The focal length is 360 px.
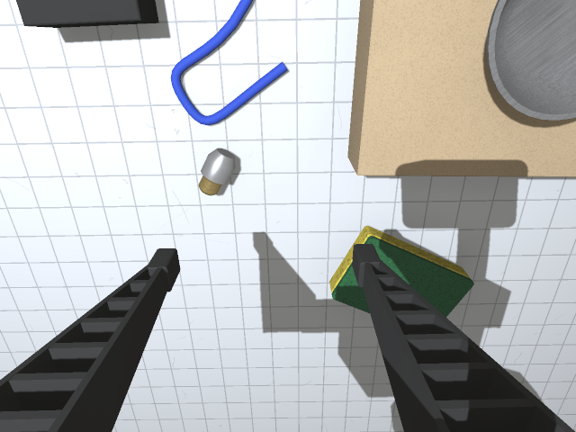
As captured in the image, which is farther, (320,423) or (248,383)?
(320,423)

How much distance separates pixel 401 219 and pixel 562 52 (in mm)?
148

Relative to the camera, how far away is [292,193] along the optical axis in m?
0.29

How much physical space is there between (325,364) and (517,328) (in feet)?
0.62

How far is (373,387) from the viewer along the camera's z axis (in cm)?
38.7

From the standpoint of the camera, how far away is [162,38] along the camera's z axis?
0.793 ft

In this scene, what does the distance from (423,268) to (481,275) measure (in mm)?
72

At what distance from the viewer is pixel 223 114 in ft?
0.84

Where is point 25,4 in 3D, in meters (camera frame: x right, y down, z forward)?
(-0.147, -0.118, 0.204)

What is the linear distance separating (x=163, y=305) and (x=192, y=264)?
56mm

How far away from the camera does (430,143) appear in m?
0.23

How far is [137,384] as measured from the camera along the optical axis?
0.39 metres

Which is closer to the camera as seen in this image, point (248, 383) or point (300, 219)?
point (300, 219)

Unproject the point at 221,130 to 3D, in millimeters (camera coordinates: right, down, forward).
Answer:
(-49, -63, 268)

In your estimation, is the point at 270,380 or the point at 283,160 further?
the point at 270,380

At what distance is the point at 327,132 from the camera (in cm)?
26.9

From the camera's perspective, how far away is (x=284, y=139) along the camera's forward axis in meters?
0.27

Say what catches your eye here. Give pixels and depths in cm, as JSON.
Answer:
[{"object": "box", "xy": [442, 99], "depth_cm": 21.6}, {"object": "bowl", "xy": [535, 56], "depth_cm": 20.2}, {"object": "sponge", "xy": [409, 265], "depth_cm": 29.1}, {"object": "plug", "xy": [216, 171], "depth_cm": 26.0}]
